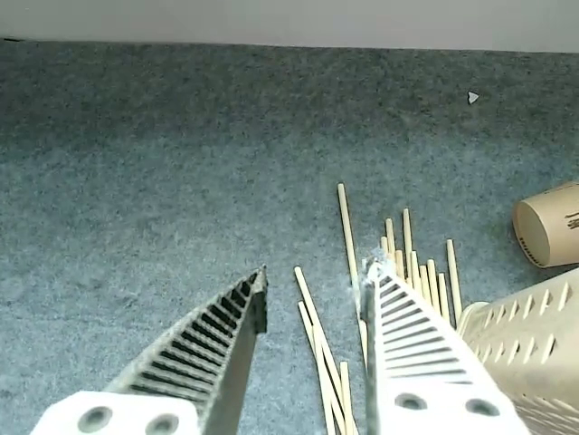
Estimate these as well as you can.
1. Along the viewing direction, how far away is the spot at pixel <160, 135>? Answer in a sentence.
The spot at pixel <160, 135> sits about 16.0 inches away.
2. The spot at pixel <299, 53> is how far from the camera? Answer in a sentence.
The camera is 16.8 inches from the spot at pixel <299, 53>.
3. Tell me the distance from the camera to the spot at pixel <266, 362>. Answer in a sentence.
The depth is 12.8 inches.
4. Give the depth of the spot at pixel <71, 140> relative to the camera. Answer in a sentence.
I'd say 16.4 inches.
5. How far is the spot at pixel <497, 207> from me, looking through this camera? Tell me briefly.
13.8 inches, roughly.
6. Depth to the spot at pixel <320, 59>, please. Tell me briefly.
Maybe 16.5 inches.
